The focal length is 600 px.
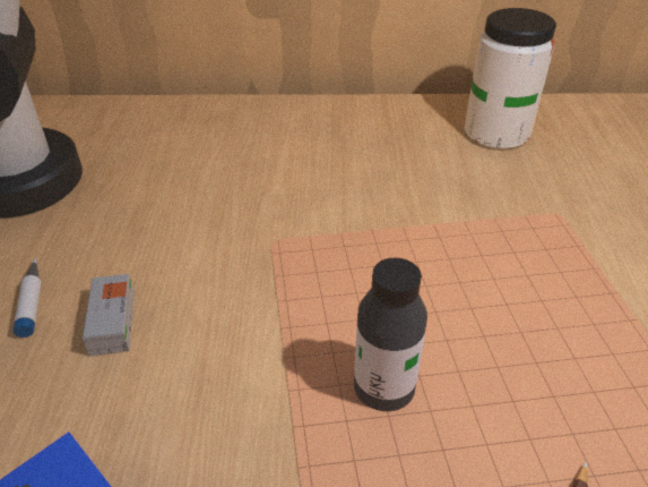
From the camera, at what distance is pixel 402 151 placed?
27.15 inches

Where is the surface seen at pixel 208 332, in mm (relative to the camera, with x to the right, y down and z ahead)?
(-94, 72, 489)

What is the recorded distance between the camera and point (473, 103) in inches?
26.68

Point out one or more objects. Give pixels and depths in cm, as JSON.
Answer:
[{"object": "bottle", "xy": [390, 336], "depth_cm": 38.1}, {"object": "jar", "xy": [509, 77], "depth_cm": 63.0}, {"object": "box", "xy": [109, 315], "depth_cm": 47.1}, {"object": "marker", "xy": [27, 302], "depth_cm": 49.1}]

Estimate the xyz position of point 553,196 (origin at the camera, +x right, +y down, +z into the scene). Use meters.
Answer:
(0.233, -0.048, 0.626)

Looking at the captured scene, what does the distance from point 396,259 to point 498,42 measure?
344 mm

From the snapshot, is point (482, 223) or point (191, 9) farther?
point (191, 9)

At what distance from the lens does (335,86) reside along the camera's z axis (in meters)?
0.817

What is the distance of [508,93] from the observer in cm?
64.1

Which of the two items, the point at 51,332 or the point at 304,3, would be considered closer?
the point at 51,332

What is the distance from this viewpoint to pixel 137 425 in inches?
16.72

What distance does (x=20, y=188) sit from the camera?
581 millimetres

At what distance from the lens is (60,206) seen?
0.613m

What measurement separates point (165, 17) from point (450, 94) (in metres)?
0.377

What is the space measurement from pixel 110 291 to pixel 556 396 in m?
0.354

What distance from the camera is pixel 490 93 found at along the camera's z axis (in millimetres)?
650

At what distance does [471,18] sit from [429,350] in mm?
469
